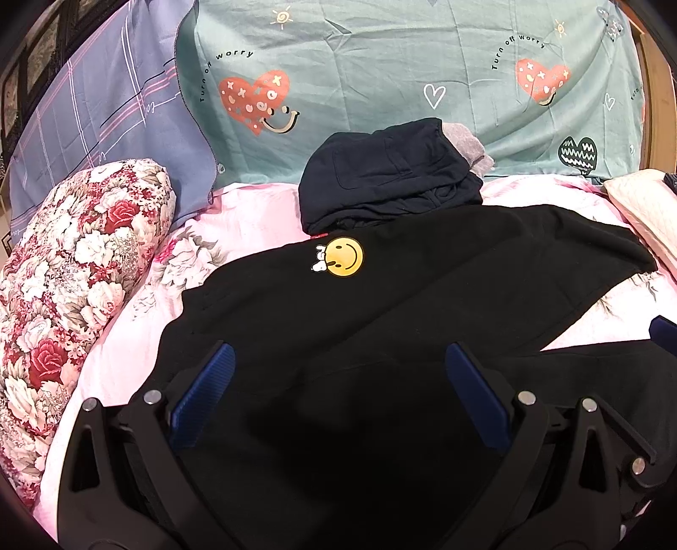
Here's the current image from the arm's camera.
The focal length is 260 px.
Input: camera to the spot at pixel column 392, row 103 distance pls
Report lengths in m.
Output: Around 0.402 metres.
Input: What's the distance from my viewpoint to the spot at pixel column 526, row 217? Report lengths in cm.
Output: 28.4 centimetres.
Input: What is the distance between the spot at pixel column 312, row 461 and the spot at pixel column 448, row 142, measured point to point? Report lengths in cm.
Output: roughly 35.9 centimetres
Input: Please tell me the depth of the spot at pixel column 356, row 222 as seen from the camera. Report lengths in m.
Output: About 0.299 metres.
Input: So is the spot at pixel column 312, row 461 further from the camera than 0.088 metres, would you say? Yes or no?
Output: yes
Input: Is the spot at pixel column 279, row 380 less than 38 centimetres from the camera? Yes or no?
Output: yes
